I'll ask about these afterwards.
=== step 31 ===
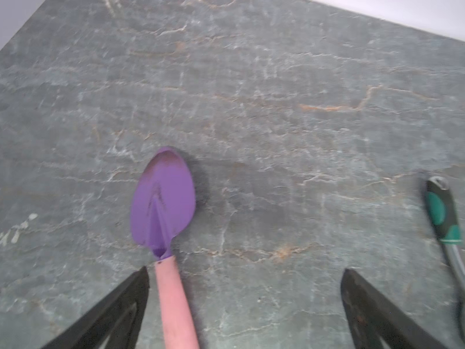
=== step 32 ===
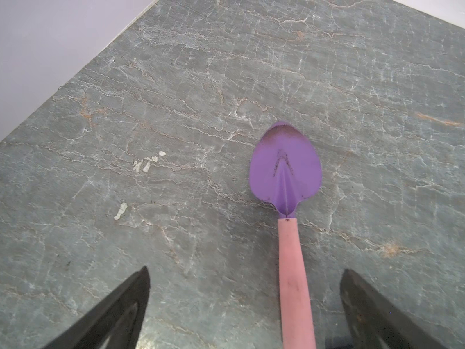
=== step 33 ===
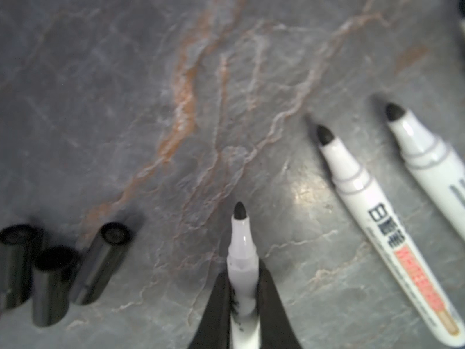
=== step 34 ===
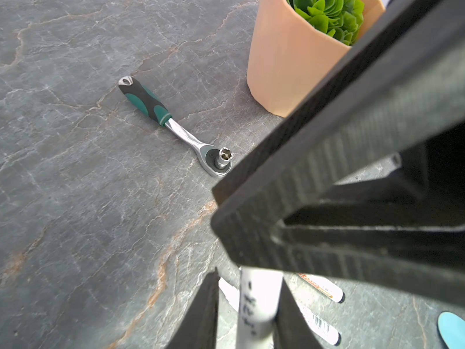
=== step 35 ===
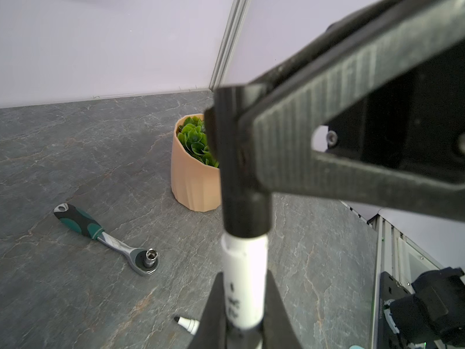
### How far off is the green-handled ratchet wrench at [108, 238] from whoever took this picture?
Around 0.272 meters.

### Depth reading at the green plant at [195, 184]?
Around 0.304 meters.

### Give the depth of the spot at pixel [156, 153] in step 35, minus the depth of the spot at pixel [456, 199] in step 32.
0.219 meters.

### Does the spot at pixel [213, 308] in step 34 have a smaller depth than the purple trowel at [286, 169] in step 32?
Yes.

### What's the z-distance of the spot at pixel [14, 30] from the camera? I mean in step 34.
Around 0.227 meters.

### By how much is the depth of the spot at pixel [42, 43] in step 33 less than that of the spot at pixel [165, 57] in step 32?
0.203 meters.

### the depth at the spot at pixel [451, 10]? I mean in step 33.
Around 0.061 meters.

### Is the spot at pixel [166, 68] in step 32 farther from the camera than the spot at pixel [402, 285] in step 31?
Yes.

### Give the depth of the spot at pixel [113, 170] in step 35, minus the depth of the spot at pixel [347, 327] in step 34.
0.147 meters.

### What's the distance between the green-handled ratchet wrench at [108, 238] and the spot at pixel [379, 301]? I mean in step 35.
Around 0.501 meters.

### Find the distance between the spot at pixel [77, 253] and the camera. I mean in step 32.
Around 0.192 meters.

